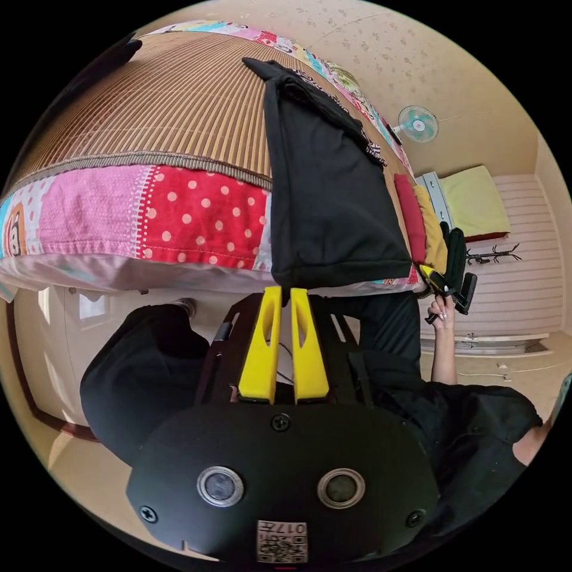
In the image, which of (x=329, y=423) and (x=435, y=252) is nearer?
(x=329, y=423)

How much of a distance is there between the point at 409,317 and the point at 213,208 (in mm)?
689

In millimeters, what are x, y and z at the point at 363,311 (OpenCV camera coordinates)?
(298, 78, 631)

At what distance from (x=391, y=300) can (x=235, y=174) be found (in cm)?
64.7

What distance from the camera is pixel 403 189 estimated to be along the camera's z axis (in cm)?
51.1

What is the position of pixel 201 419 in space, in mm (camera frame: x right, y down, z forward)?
(-31, 44, 44)

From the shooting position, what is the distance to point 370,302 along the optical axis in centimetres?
61.4

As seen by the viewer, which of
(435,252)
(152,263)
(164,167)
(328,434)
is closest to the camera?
(328,434)

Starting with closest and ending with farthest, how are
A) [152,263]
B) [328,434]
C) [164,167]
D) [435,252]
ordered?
[328,434]
[164,167]
[152,263]
[435,252]

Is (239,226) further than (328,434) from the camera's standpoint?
Yes

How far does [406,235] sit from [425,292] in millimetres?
526

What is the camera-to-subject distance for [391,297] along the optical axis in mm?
588

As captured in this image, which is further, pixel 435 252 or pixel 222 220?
pixel 435 252

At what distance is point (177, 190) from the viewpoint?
121 mm

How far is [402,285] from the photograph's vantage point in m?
0.517

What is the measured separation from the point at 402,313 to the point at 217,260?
2.115ft

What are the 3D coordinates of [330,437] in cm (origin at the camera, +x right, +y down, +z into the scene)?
(1.3, 4.7, 4.1)

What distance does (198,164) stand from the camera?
0.413 feet

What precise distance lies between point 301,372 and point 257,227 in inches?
6.47

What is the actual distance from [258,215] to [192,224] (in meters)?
0.074

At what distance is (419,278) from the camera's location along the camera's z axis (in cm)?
59.5

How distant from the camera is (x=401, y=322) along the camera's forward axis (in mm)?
535

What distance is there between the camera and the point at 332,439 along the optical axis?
0.133 ft
